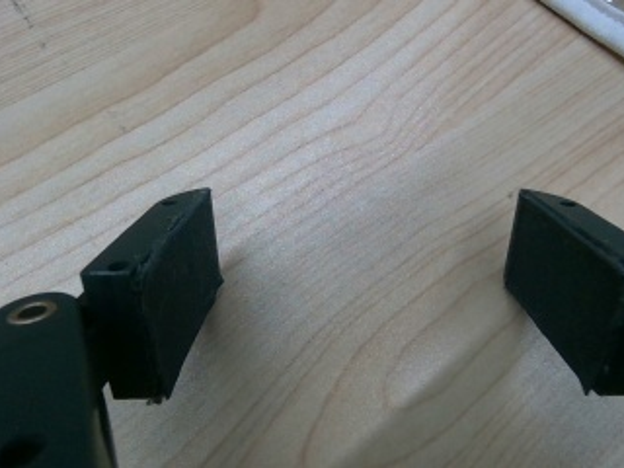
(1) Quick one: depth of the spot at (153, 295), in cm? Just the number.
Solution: 7.0
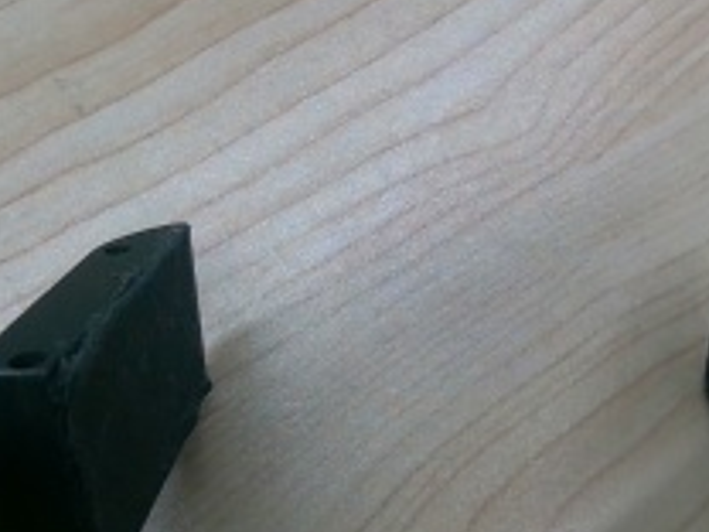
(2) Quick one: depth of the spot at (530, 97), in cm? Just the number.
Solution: 12.3
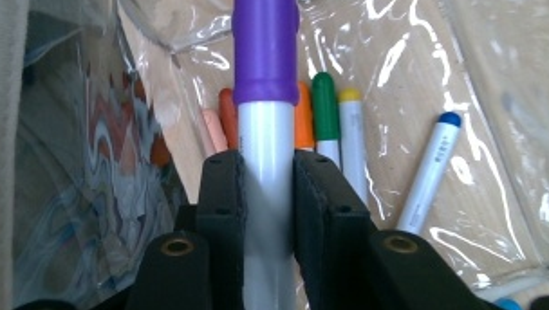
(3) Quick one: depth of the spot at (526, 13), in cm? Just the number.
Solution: 28.8
